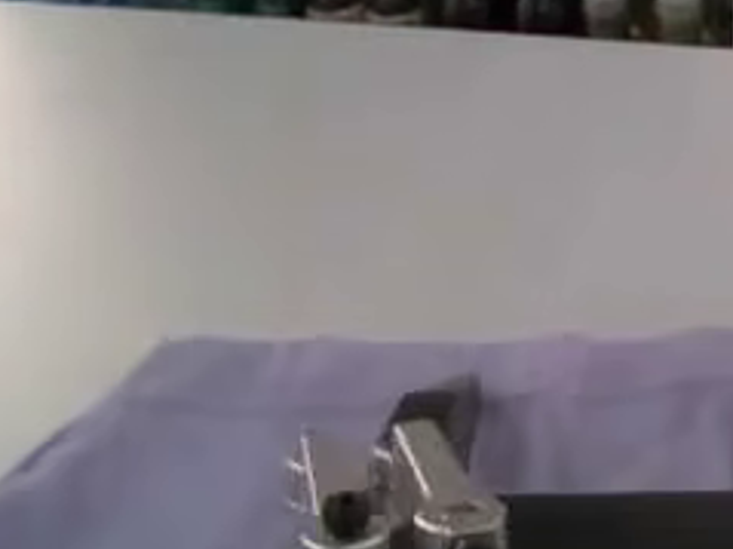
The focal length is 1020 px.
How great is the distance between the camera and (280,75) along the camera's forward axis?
385 millimetres

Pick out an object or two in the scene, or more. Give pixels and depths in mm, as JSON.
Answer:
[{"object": "shirt", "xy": [550, 412], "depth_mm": 233}]

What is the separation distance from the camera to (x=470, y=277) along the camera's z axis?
0.28m

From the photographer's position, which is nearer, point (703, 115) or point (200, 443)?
point (200, 443)

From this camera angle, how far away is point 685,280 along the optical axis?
25.5cm

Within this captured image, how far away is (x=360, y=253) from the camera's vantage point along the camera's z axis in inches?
11.60

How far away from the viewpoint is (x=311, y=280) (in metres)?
0.29

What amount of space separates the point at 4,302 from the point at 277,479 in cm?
11.5

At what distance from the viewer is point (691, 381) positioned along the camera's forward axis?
229 millimetres

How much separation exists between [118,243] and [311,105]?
81 millimetres

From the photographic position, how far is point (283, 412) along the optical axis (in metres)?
0.25

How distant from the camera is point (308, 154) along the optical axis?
13.40 inches

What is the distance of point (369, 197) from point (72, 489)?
0.11 m

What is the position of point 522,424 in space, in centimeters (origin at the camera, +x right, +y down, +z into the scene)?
(3.6, 3.4, 23.2)

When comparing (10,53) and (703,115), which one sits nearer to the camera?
(703,115)

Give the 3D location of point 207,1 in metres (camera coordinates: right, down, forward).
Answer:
(-0.160, -0.284, 1.105)

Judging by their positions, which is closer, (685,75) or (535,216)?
(535,216)

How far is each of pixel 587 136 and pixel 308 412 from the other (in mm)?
128
